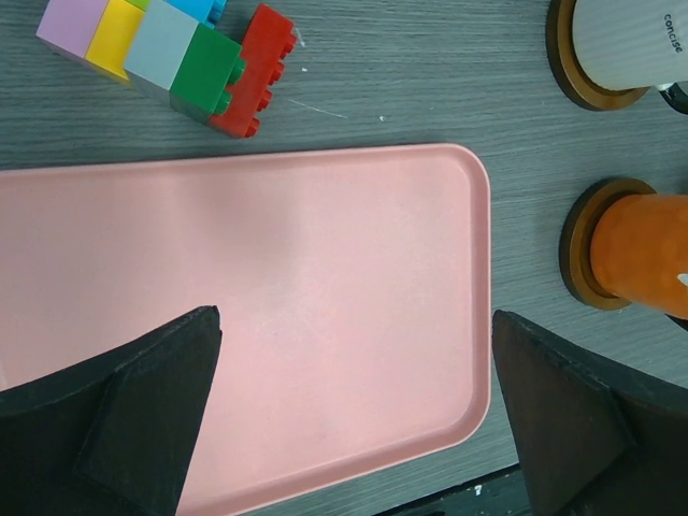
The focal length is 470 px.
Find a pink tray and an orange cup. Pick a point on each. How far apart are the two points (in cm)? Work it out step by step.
Pink tray: at (329, 242), depth: about 29.5 cm
Orange cup: at (683, 247), depth: about 29.1 cm
Difference across the image: about 22.4 cm
Depth difference = 29.5 - 29.1 = 0.4 cm
Total distance = sqrt(difference across the image^2 + depth difference^2) = sqrt(22.4^2 + 0.4^2) = 22.4 cm
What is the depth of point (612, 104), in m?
0.35
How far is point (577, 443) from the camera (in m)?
0.09
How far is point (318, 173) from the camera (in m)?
0.28
